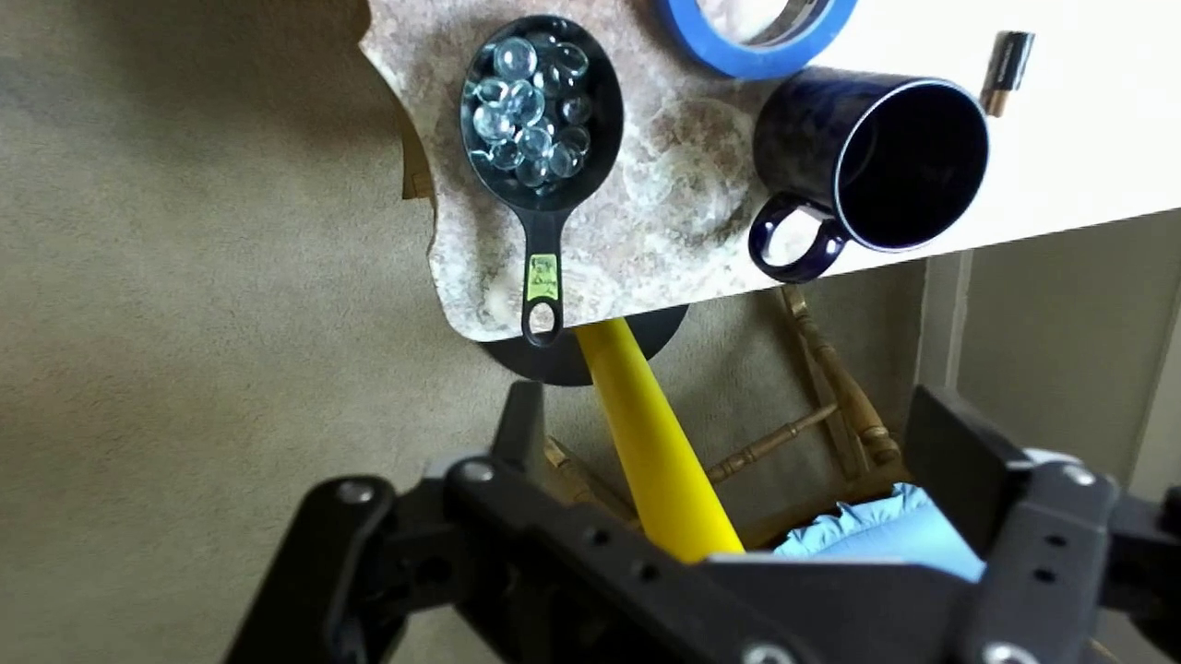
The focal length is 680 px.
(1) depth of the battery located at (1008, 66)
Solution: 39.9 centimetres.
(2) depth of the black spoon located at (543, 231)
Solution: 35.5 centimetres.
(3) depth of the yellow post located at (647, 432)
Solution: 60.1 centimetres.
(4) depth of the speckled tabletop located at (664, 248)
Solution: 41.5 centimetres.
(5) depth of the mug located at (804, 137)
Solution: 33.9 centimetres.
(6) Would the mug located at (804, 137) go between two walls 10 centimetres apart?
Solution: Yep.
